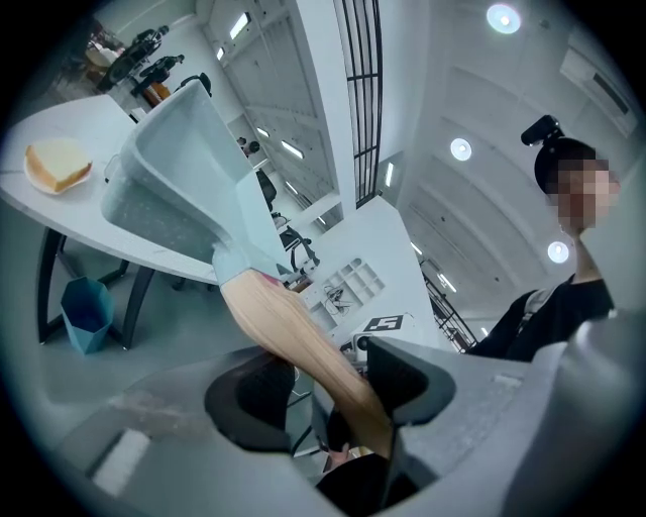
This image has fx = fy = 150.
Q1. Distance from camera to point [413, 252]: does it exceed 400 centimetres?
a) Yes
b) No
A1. b

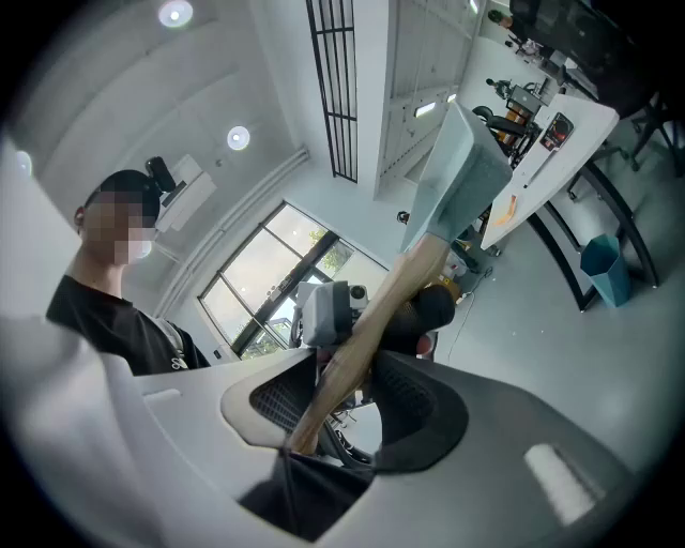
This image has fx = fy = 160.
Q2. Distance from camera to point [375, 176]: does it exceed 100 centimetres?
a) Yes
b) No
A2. a

